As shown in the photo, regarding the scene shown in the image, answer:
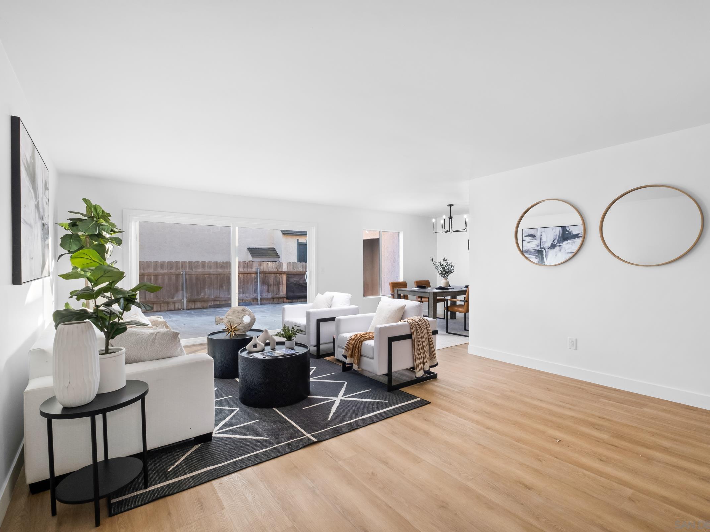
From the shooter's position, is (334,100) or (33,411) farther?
(334,100)

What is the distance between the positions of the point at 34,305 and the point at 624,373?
5356 mm

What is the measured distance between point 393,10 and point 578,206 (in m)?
3.20

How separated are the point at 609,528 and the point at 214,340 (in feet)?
12.1

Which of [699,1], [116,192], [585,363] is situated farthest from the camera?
[116,192]

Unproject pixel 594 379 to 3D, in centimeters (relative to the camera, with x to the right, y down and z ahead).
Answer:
(250, 118, 383)

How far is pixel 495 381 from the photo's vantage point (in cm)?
393

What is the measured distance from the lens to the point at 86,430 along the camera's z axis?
2096 mm

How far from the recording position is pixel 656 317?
344 cm

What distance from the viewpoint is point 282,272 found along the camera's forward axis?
669 cm

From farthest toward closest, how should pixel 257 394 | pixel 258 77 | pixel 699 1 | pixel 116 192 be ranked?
1. pixel 116 192
2. pixel 257 394
3. pixel 258 77
4. pixel 699 1

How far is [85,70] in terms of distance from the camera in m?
2.23

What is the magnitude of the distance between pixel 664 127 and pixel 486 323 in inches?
108

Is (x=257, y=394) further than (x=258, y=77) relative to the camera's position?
Yes

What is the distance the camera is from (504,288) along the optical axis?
466cm

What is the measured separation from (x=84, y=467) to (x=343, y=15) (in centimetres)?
279

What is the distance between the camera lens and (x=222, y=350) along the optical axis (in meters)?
4.06

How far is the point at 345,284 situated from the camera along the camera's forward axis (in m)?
7.36

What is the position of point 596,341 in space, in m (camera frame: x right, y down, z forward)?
(2.51, 0.79, 3.82)

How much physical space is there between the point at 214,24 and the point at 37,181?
2158mm

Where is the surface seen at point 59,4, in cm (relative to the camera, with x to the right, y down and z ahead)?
(-133, -118, 166)

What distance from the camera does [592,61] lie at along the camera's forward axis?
2.14 m

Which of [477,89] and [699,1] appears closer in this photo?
[699,1]
